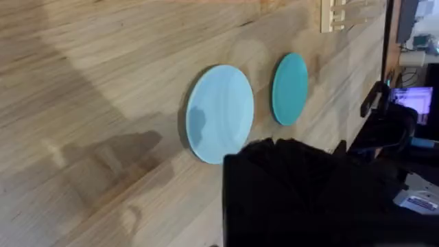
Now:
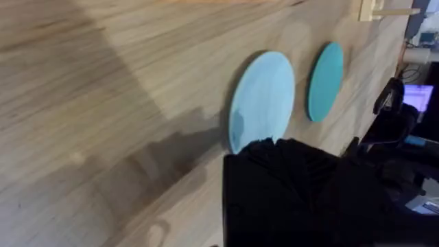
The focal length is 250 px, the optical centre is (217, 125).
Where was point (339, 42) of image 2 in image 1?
[300, 52]
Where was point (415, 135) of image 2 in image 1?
[420, 137]
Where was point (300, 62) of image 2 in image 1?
[258, 72]
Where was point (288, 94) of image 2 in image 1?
[247, 100]
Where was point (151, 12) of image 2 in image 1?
[104, 43]
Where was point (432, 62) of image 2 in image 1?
[429, 64]
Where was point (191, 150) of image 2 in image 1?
[152, 150]
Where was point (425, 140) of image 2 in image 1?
[434, 142]
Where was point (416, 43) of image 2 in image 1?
[410, 47]
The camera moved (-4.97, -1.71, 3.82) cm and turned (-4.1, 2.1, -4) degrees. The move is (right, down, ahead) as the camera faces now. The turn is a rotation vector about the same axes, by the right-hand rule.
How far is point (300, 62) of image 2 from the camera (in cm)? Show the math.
Match in image 1: (258, 72)
Lens distortion: small
Without the rotation = (258, 72) rotated by (4.1, -2.1, 4) degrees = (254, 56)
Disparity in x = 254 - 300 = -46 px
Pixels from centre = 254 - 217 = 37 px
Depth = (focal length × move right - pixels from centre × move ahead) / disparity = (250 × (-4.97) - 37 × 3.82) / (-46) = (-1242.5 - 141.34) / (-46) = -1383.84 / (-46) = 30.1 cm
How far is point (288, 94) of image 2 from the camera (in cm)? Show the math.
Match in image 1: (247, 100)
Lens distortion: small
Without the rotation = (247, 100) rotated by (4.1, -2.1, 4) degrees = (240, 84)
Disparity in x = 240 - 288 = -48 px
Pixels from centre = 240 - 217 = 23 px
Depth = (focal length × move right - pixels from centre × move ahead) / disparity = (250 × (-4.97) - 23 × 3.82) / (-48) = (-1242.5 - 87.86) / (-48) = -1330.36 / (-48) = 27.7 cm
